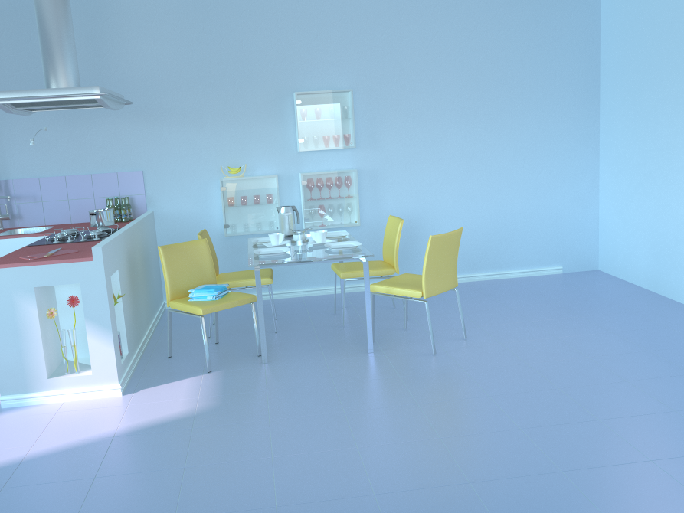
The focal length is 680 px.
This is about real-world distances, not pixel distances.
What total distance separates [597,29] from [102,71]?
3971 mm

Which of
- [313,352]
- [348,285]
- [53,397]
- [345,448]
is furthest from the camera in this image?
[348,285]

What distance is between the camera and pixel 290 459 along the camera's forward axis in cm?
273

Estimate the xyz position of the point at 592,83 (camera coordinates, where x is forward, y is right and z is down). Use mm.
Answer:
(5698, 2082, -1435)

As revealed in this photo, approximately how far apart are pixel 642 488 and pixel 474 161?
3663 millimetres

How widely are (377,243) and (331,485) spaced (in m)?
3.31

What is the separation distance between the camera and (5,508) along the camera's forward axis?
97.5 inches

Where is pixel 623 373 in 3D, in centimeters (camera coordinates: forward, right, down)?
(347, 144, 60)

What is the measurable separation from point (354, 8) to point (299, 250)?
7.27 ft

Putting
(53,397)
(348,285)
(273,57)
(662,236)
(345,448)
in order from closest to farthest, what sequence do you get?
(345,448)
(53,397)
(662,236)
(273,57)
(348,285)

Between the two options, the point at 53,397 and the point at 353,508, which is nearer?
the point at 353,508

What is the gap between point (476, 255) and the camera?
19.0 ft

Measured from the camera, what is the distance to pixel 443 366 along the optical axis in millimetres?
3736

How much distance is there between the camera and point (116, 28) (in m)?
5.13

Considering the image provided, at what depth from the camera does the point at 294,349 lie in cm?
420

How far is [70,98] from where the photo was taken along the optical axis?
12.6ft

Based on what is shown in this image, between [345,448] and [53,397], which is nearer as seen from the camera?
[345,448]

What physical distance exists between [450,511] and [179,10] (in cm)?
428

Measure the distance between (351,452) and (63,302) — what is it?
6.54ft

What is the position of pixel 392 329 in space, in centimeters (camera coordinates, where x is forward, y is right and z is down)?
(451, 34, 49)

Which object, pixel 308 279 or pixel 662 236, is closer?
pixel 662 236

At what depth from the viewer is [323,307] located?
17.2 feet

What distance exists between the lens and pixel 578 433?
9.25ft
